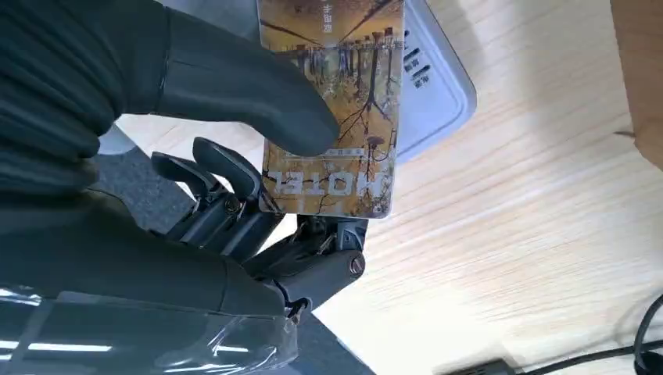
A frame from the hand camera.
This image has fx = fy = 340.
Is the spot at 550,272 less than 10 cm from the camera?
=> no
Find the depth of the spot at 392,269. Round it.
=> ~24 cm
So which is further, the spot at 533,281 or the spot at 453,335?
=> the spot at 453,335
